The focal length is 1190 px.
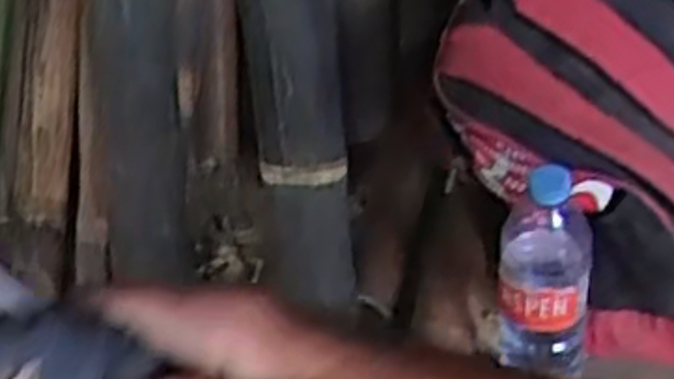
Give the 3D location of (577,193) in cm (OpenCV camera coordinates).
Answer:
(18.6, 0.3, 93.6)

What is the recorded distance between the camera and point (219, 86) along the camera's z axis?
1.304 m

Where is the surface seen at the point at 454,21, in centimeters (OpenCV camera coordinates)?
(10.1, -14.5, 103.4)

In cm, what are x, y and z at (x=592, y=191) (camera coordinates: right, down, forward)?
(19.8, 0.1, 94.0)

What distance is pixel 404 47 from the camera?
1.221m

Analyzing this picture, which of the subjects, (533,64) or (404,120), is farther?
(404,120)

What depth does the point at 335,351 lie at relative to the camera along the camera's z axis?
0.344 metres

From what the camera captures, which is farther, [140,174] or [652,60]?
[652,60]

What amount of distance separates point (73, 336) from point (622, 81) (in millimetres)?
780

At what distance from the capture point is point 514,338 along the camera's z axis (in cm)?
97.7

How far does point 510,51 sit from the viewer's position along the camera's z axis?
3.360ft

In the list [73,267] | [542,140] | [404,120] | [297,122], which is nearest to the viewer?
[297,122]

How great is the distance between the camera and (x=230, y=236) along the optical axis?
1172 millimetres

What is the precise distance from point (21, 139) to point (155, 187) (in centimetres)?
27.0

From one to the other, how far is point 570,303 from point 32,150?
1.722 ft

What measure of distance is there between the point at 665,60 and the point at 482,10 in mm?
165

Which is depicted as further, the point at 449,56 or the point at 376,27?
the point at 376,27

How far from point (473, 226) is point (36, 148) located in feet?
1.338

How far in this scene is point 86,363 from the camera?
0.342 metres

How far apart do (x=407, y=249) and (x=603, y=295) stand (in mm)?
180

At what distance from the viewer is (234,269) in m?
1.167

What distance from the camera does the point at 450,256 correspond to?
3.477 feet

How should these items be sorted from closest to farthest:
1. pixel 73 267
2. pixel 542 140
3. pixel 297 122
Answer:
pixel 297 122, pixel 542 140, pixel 73 267
